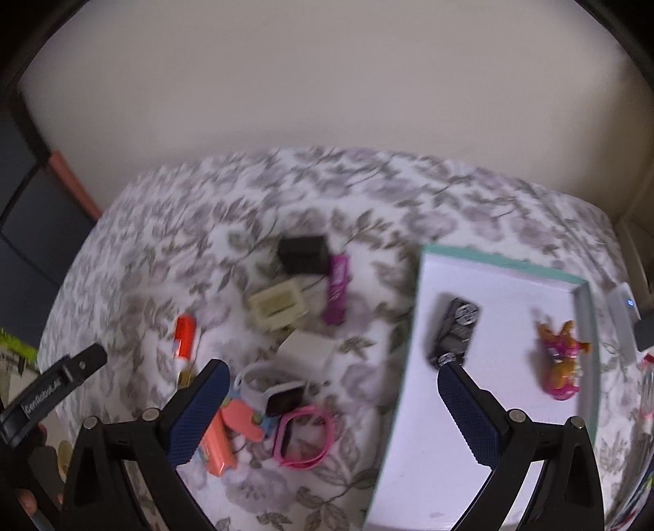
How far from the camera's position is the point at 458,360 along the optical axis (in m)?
0.193

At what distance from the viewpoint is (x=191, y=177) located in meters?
0.458

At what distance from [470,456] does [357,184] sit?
1.185 ft

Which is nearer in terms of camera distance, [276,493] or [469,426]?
[469,426]

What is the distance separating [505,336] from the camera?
208 millimetres

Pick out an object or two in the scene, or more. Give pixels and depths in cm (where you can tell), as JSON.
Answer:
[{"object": "pink band", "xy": [304, 435]}, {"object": "black toy car", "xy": [456, 324], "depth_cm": 19.8}, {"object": "purple tube", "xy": [337, 288], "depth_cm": 25.7}, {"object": "cream block", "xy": [278, 304], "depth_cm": 24.1}, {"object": "black cube", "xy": [304, 253], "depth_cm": 24.9}, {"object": "tray", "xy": [425, 253], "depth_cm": 25.1}]

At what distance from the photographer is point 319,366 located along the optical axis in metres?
0.193

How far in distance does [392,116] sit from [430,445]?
0.447 m

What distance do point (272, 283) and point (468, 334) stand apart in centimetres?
21.3

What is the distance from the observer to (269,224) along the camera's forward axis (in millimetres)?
331

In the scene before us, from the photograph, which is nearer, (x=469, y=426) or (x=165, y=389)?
(x=469, y=426)

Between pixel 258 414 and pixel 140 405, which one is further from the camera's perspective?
pixel 140 405

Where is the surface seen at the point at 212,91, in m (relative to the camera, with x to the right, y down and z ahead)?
(-0.245, -0.404, 0.354)

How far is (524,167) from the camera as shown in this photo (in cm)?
30.9

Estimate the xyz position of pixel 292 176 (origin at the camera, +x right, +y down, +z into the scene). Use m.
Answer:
(-0.065, -0.182, 0.379)

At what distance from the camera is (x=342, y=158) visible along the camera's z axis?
1.255 feet

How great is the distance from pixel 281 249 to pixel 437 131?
0.322 m

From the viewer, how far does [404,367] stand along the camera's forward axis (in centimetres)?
21.8
